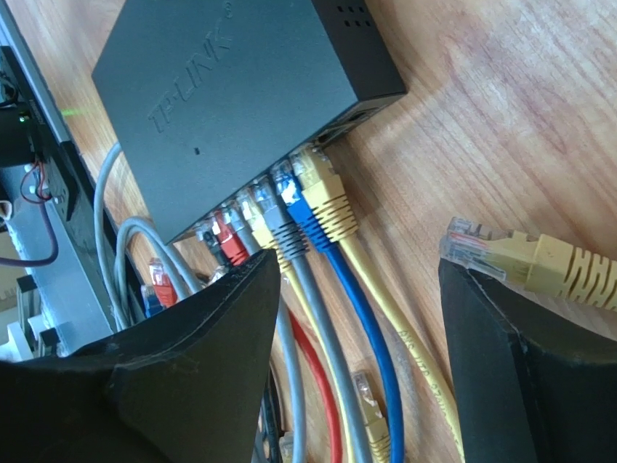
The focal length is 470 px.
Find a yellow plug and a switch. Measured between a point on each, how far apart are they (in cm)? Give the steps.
Yellow plug: at (527, 260), depth ≈ 12.5 cm
Switch: at (227, 67), depth ≈ 16.9 cm
Offset in the image plane ≈ 11.3 cm
Depth offset = 16.9 - 12.5 = 4.4 cm
Distance = √(offset in the image plane² + depth offset²) = √(11.3² + 4.4²) = 12.1 cm
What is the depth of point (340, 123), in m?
0.150
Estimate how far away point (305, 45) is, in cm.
14.3
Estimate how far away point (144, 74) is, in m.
0.208
